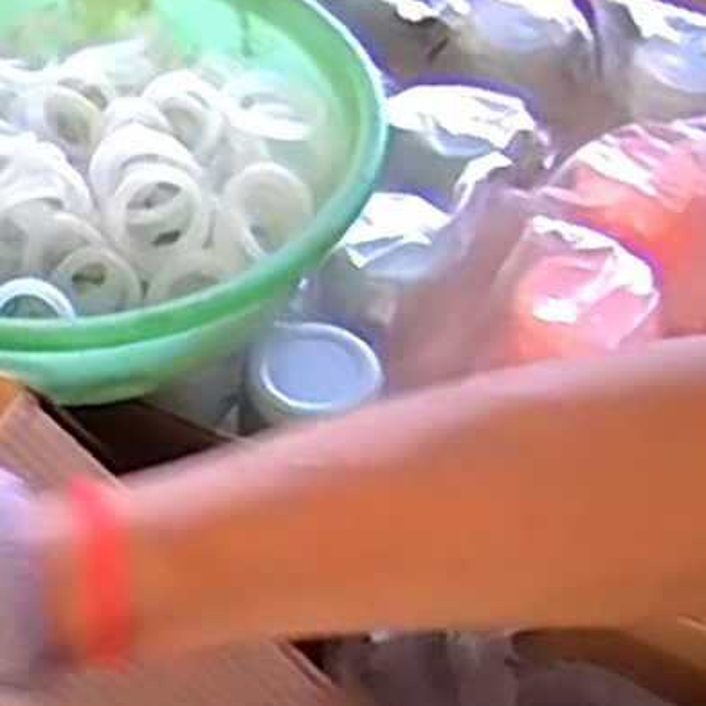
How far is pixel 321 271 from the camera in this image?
82.9 cm

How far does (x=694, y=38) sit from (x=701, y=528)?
0.745 metres

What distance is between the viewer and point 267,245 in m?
0.758

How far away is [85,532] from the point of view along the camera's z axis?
269mm

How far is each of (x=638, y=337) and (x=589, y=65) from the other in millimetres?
311

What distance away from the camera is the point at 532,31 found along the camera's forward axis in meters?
1.037

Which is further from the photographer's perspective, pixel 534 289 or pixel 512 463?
pixel 534 289

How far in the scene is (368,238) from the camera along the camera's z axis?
86.0cm

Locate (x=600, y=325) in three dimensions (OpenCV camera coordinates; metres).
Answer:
(0.144, -0.015, 0.788)

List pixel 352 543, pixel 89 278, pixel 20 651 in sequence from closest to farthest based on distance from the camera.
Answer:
1. pixel 20 651
2. pixel 352 543
3. pixel 89 278

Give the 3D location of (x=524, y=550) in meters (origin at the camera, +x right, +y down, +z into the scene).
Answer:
(0.040, 0.046, 0.306)

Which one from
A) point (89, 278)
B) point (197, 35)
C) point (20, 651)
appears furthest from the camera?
point (197, 35)

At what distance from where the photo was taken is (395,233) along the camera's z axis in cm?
86.4

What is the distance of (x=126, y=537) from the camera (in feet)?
0.886

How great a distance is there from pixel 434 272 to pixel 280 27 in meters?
0.183

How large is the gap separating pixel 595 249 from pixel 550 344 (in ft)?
0.272

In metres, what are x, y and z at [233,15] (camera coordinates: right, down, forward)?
(-0.079, -0.217, 0.866)

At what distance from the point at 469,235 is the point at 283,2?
188 millimetres

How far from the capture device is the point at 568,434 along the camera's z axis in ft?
0.983

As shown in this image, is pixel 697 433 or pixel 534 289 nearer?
pixel 697 433

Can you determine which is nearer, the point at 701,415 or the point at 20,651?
the point at 20,651

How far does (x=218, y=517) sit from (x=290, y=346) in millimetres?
517

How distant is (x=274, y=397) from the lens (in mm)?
761
